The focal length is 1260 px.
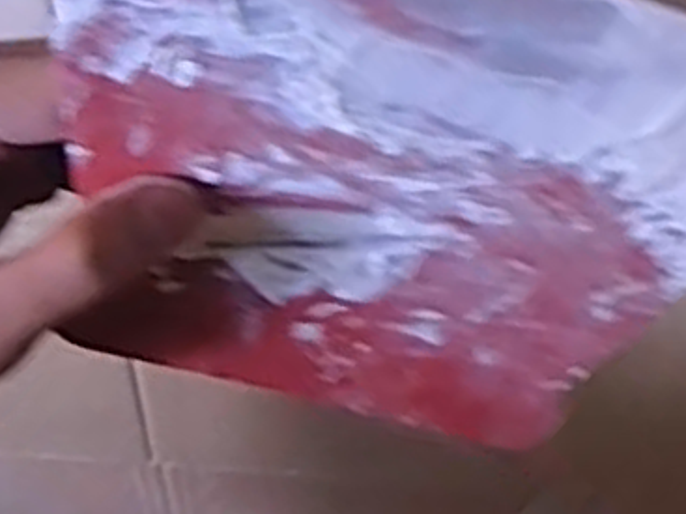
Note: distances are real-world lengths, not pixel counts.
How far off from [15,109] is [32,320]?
0.046 m

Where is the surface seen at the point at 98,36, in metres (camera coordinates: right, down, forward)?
(-0.051, -0.046, 0.264)

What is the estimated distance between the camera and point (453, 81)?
27.9 centimetres

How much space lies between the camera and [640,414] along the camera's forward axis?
0.635m

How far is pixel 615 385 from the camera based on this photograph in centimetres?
62.2

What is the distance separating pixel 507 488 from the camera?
71.4 cm

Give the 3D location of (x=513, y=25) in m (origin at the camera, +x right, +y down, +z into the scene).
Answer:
(0.037, -0.050, 0.271)

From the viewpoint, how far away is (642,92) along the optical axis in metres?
0.284

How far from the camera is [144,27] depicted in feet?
0.863

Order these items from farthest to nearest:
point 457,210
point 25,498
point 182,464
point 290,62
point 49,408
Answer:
point 25,498, point 182,464, point 49,408, point 457,210, point 290,62

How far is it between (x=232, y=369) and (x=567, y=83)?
0.378ft

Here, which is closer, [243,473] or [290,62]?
[290,62]

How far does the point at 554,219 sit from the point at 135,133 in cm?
10.3

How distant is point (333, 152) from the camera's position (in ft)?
0.942

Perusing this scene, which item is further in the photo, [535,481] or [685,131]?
[535,481]

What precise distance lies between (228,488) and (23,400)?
0.509 ft

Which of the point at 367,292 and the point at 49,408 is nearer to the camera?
the point at 367,292

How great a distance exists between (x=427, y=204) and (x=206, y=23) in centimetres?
7.0

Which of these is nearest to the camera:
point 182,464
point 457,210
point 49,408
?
point 457,210

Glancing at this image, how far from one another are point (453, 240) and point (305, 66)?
6.1 cm

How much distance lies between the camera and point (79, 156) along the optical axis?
0.926 feet

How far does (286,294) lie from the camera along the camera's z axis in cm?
31.4

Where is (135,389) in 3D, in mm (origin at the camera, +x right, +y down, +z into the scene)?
(-100, 64, 608)
